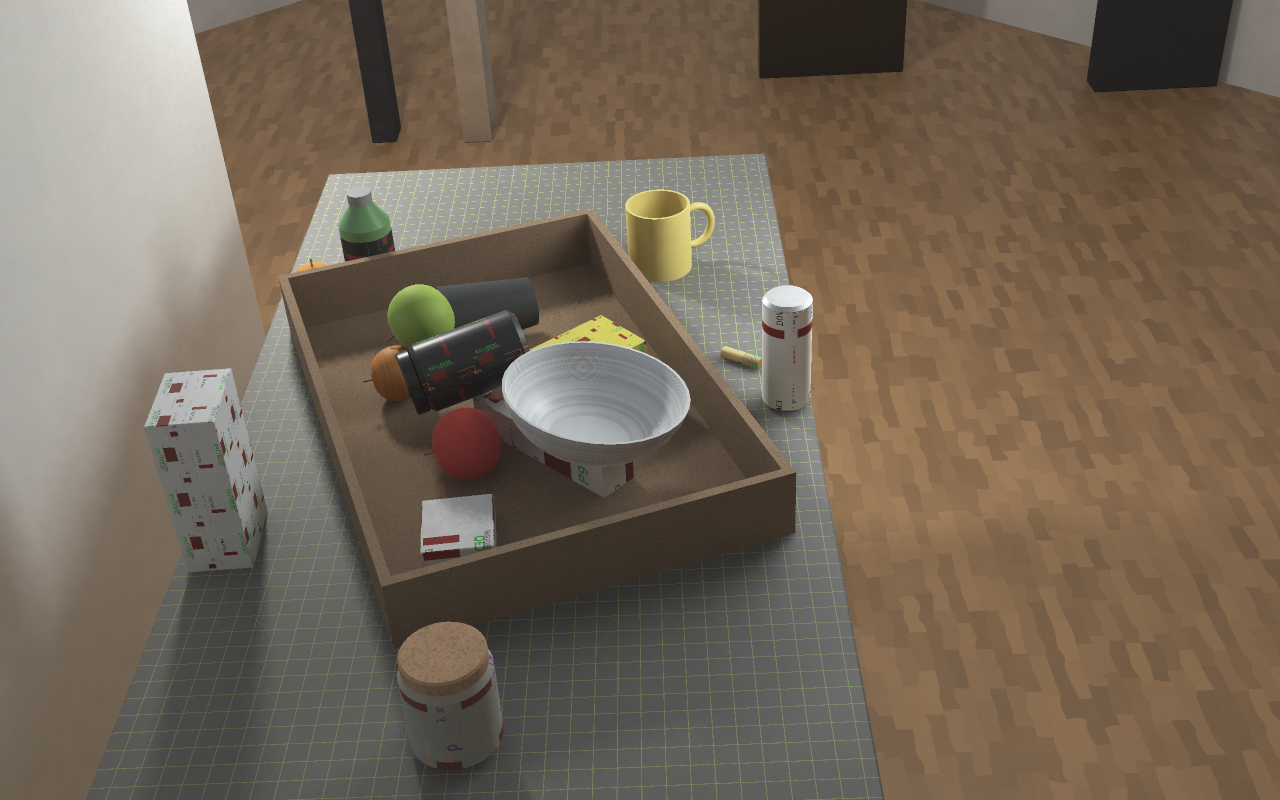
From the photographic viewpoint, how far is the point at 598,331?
1.597 m

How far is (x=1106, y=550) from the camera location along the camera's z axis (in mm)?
2247

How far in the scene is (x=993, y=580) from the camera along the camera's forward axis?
220.4 cm

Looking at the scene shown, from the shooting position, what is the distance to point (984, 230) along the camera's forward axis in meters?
3.119

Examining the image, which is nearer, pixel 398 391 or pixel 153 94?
pixel 398 391

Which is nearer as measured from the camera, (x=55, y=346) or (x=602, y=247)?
(x=55, y=346)

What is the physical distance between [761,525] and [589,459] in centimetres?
17.7

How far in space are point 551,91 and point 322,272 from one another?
2265 millimetres

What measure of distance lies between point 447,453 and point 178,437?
268 mm

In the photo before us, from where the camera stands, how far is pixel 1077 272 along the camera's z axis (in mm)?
2953

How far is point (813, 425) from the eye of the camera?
60.65 inches

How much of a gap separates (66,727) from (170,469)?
36.6 cm

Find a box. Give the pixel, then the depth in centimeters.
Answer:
(456, 528), 137.8 centimeters

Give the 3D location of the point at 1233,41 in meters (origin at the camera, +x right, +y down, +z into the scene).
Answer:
(1.514, -0.914, 3.640)

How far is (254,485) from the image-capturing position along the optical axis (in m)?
1.421

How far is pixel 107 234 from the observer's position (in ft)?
5.446

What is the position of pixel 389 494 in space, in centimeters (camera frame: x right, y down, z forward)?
(-25.9, 9.8, 147.3)

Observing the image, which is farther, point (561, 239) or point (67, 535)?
point (561, 239)
